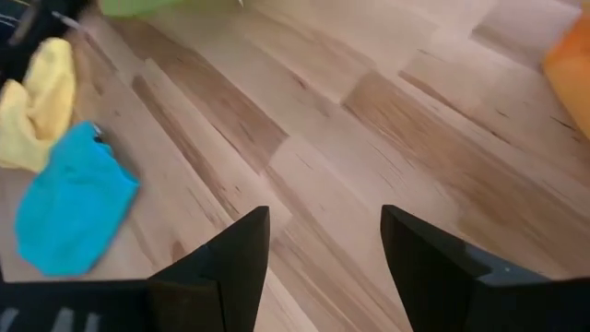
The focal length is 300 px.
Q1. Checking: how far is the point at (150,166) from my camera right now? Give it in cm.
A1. 32.2 cm.

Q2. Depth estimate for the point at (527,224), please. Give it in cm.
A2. 17.4 cm.

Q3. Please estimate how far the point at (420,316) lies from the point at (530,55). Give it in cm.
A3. 19.6 cm.

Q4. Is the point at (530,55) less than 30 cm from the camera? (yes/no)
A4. Yes.

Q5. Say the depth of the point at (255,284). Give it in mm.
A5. 85 mm.

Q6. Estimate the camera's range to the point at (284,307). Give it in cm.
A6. 22.6 cm.

